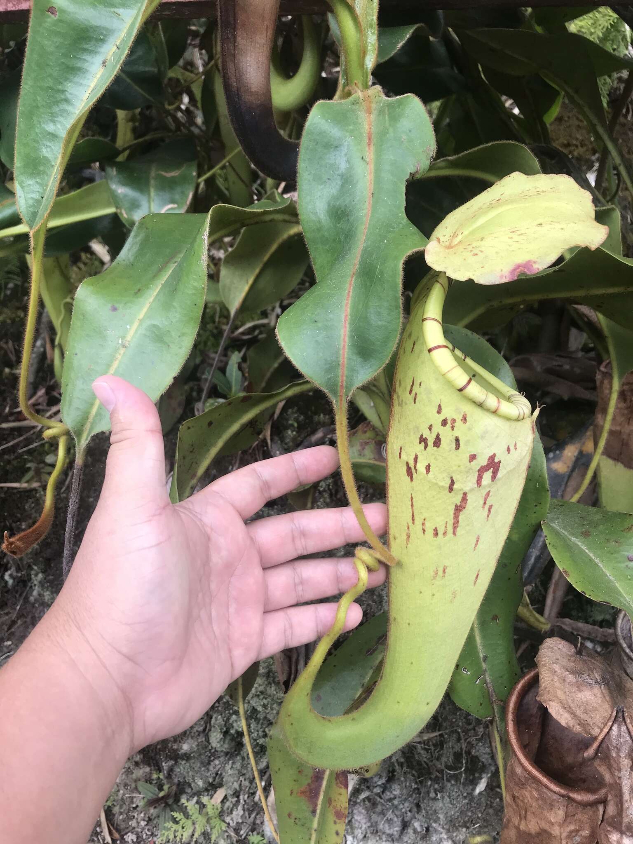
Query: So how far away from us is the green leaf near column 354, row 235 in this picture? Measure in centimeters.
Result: around 33.7 centimeters
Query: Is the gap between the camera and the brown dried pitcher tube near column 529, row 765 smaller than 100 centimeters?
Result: yes
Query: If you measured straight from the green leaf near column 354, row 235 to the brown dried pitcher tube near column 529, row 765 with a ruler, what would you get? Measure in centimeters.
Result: around 34.3 centimeters
